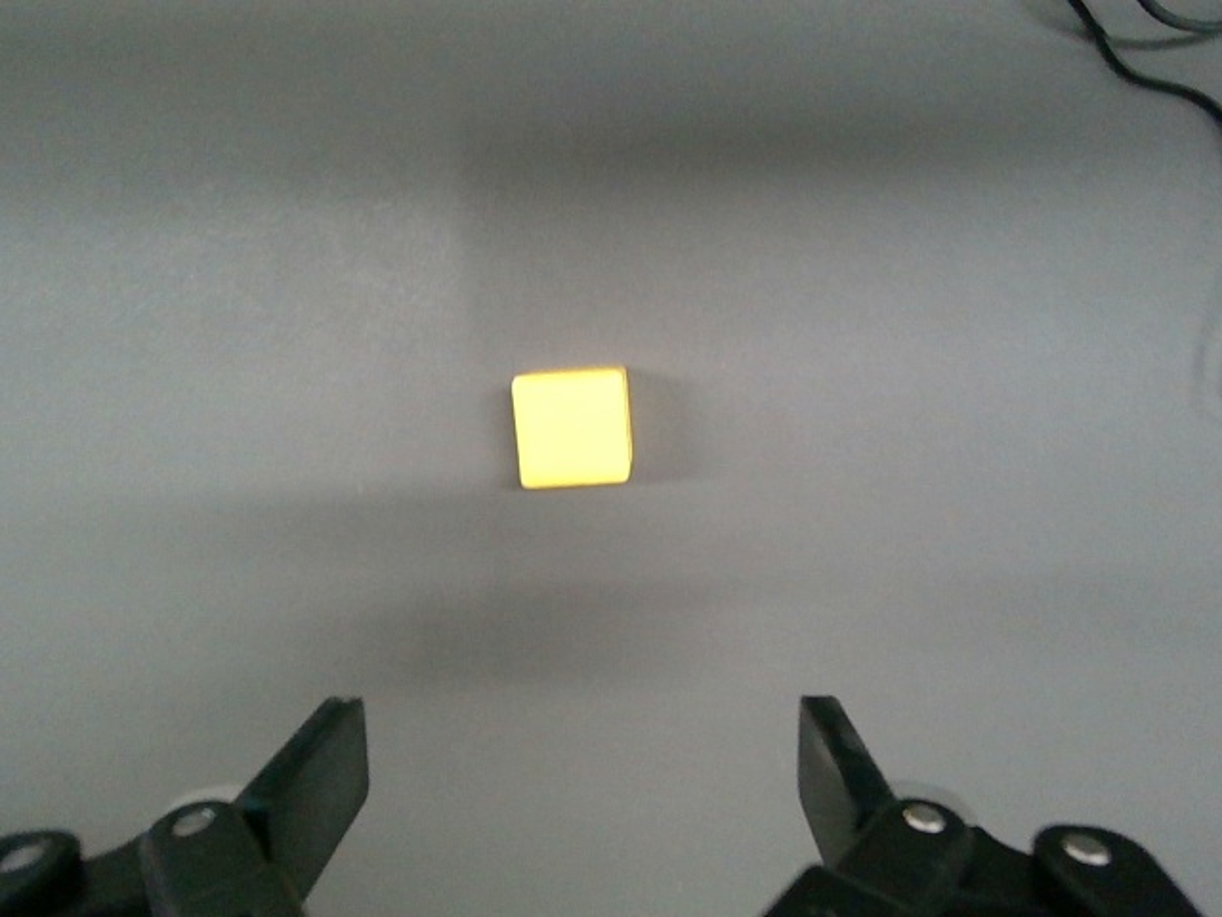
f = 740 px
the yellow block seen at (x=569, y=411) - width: 4.9 centimeters
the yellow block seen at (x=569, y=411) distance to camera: 32.4 centimeters
